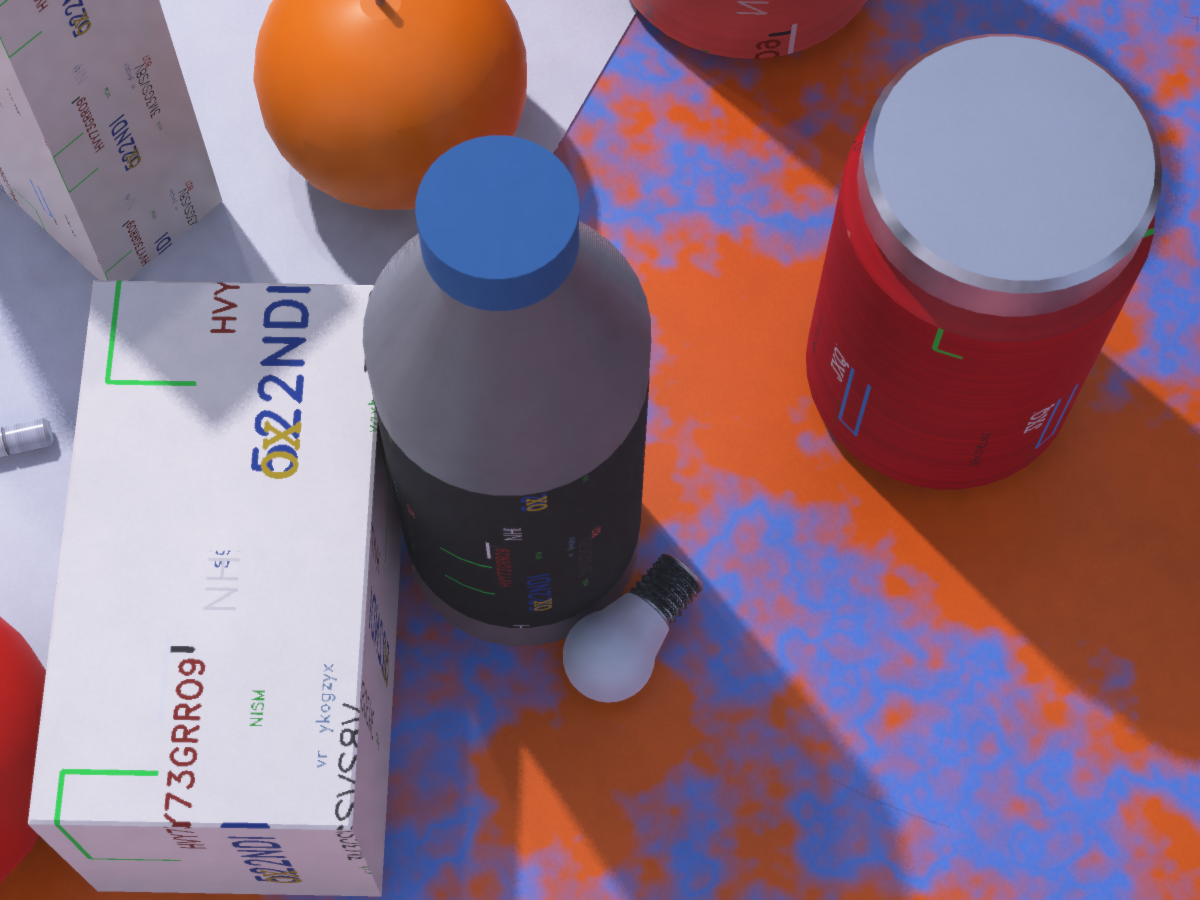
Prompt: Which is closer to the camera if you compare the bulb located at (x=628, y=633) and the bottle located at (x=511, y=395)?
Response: The bottle

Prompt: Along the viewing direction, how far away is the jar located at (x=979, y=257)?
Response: 46.2 centimeters

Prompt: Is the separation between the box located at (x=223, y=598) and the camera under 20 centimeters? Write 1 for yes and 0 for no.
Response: 0

